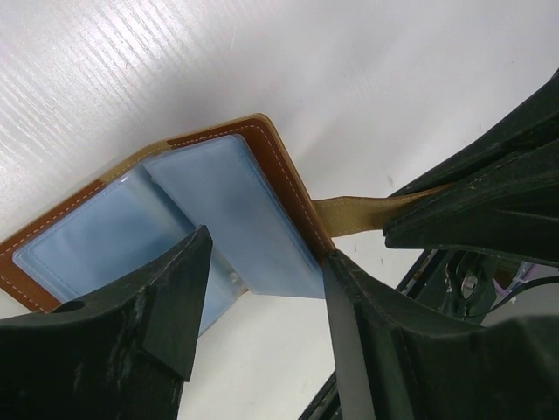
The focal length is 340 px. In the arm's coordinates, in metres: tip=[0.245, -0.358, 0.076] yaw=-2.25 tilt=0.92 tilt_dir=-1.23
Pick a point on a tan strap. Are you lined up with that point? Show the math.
Tan strap: at (344, 216)
Going straight down, the gripper lands at: (256, 253)
Offset right in the picture: about 0.021 m
Offset up in the picture: about 0.019 m
Picture right, in the arm's axes = (cos(yaw), sin(yaw)) = (cos(-2.25), sin(-2.25)) = (-0.628, -0.778)
Picture up, in the arm's axes = (-sin(yaw), cos(yaw)) = (0.778, -0.628)
Move = offset right * picture right + offset up * picture up = 0.021 * (-0.628, -0.778) + 0.019 * (0.778, -0.628) = (0.002, -0.028) m
Goal = tip + move = (0.245, -0.358) + (0.002, -0.028) = (0.247, -0.386) m
Distance to move = sqrt(0.002^2 + (-0.028)^2) = 0.028 m
Lined up (within 0.02 m)? 0.028 >= 0.02, so no
